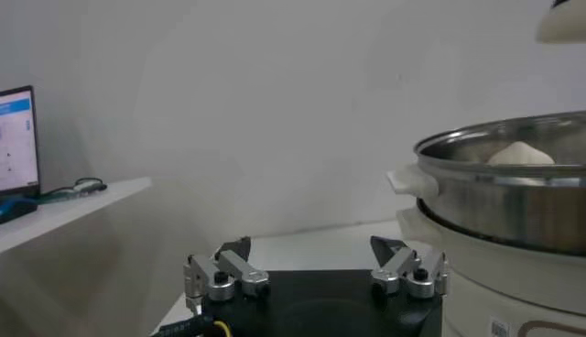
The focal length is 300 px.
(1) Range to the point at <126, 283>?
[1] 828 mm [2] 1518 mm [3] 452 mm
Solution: [1] 828 mm
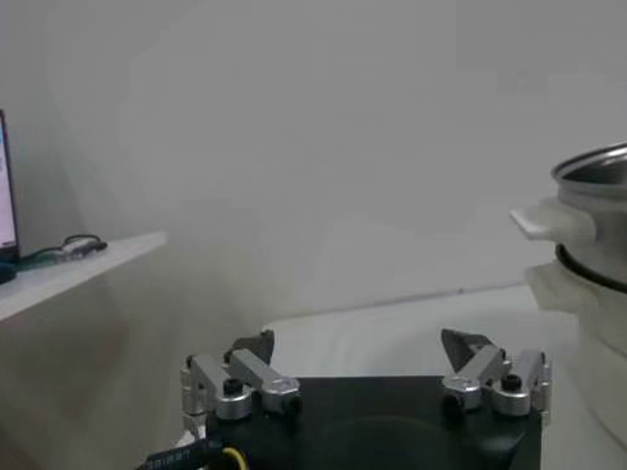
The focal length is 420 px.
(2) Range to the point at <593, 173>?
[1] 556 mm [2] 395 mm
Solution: [2] 395 mm
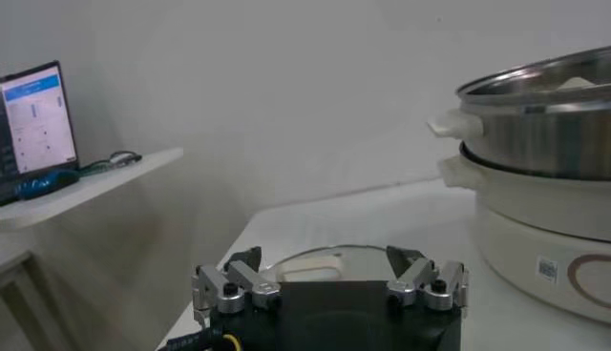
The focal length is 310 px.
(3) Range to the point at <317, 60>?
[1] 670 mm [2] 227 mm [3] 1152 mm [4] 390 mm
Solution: [1] 670 mm
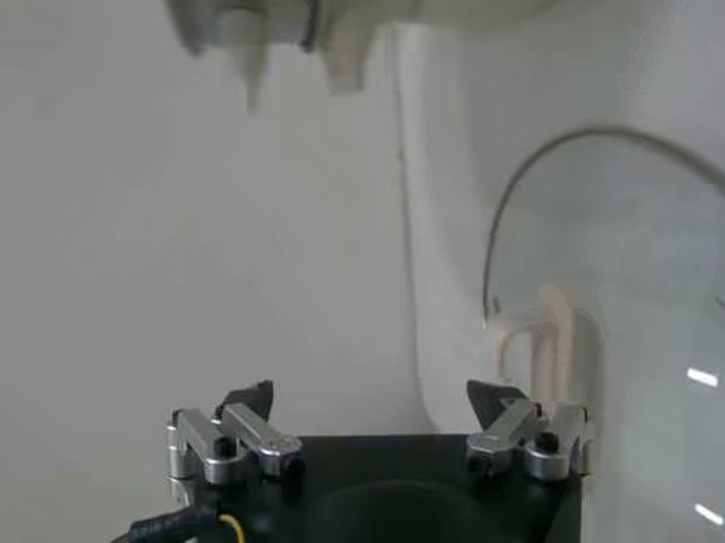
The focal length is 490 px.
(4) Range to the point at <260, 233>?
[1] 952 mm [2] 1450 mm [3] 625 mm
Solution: [3] 625 mm
